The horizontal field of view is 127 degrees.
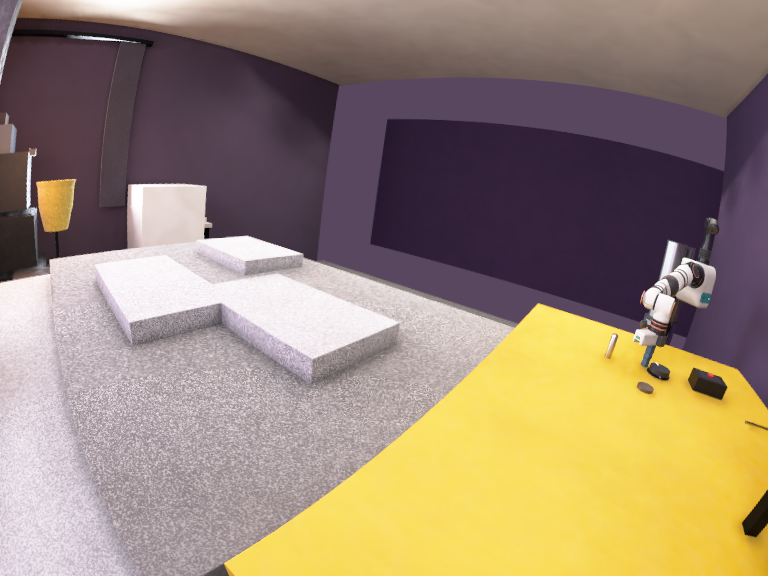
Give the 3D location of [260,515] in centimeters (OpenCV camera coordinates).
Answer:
(-18.0, 33.2, 40.7)

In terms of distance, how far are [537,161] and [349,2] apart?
417.6cm

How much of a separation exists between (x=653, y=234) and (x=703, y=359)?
4310 millimetres

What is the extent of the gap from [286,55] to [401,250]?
4418 mm

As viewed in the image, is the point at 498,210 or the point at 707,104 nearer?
the point at 707,104

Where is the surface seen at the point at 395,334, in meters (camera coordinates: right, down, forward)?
(0.035, 0.140, 1.037)

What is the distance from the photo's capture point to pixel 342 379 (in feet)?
2.681

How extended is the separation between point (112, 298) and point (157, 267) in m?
0.355

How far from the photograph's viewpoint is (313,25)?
2.403m

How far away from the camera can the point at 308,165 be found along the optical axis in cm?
437.3

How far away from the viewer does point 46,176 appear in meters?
1.855

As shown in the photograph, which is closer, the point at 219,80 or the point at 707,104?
the point at 707,104

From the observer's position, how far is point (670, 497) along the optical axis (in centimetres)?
38.5

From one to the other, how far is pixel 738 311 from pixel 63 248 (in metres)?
5.347

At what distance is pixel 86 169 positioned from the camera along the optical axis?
216.7cm

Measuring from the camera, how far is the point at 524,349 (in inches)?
38.59

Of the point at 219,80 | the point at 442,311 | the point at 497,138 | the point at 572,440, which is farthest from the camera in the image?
the point at 497,138

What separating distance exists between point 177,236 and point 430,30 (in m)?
2.763

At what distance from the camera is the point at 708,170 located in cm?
338.6

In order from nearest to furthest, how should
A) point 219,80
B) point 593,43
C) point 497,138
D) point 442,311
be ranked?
point 442,311 < point 593,43 < point 219,80 < point 497,138

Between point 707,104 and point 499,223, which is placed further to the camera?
point 499,223

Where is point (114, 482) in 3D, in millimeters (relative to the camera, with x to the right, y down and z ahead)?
(-427, 308, 369)

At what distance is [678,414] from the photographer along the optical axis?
25.32 inches
